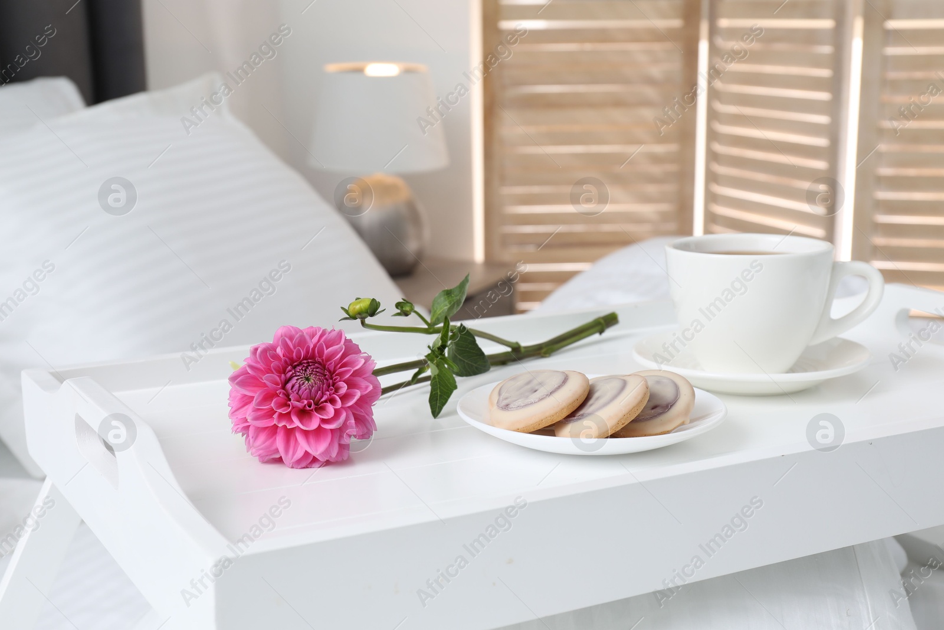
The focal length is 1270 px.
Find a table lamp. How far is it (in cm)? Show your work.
Pixel: (380, 147)
Endpoints: (369, 64), (396, 274)
Apparent size = sqrt((396 - 369)^2 + (274 - 64)^2) = 212 px
Actual size: about 32.6 cm
Depth = focal length * actual size / apparent size = 1270 * 32.6 / 212 = 195.3 cm
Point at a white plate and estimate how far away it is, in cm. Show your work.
Pixel: (593, 446)
Endpoints: (459, 414), (720, 423)
Apparent size = sqrt((720 - 459)^2 + (423 - 414)^2) = 261 px
Actual size: about 14.0 cm
Depth = focal length * actual size / apparent size = 1270 * 14.0 / 261 = 68.1 cm
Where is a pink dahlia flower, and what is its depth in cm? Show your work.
Pixel: (303, 398)
Endpoints: (233, 426), (375, 364)
Apparent size = sqrt((375 - 233)^2 + (426 - 364)^2) = 155 px
Actual size: about 8.3 cm
Depth = focal length * actual size / apparent size = 1270 * 8.3 / 155 = 68.0 cm
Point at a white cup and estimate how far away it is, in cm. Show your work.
Pixel: (760, 299)
Endpoints: (673, 300), (881, 294)
Apparent size = sqrt((881 - 673)^2 + (300 - 294)^2) = 208 px
Actual size: about 12.8 cm
Depth = focal length * actual size / apparent size = 1270 * 12.8 / 208 = 78.2 cm
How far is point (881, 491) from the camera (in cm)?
68.6
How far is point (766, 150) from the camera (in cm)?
232.0
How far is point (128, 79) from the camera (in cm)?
158.4
